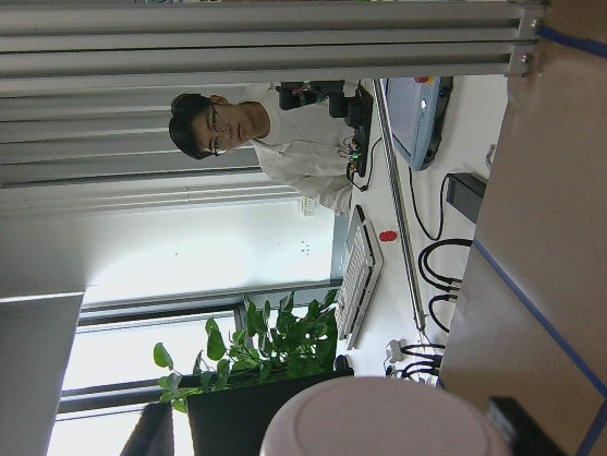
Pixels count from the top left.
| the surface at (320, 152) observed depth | 1.61 metres |
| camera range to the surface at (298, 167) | 1.66 metres |
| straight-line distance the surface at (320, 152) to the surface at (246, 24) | 1.21 metres |
